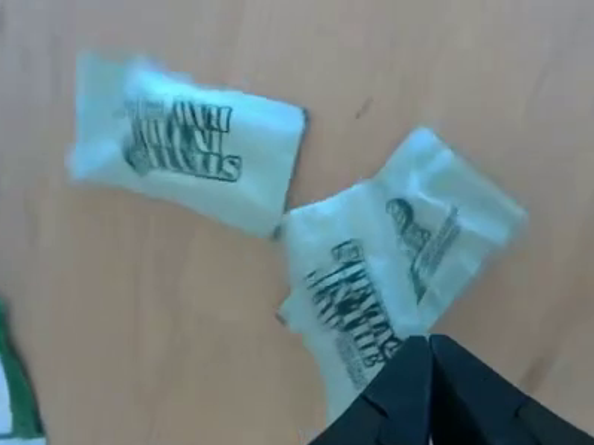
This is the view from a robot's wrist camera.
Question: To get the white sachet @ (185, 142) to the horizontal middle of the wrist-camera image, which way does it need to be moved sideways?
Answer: right

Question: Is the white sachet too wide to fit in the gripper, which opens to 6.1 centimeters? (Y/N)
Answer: N

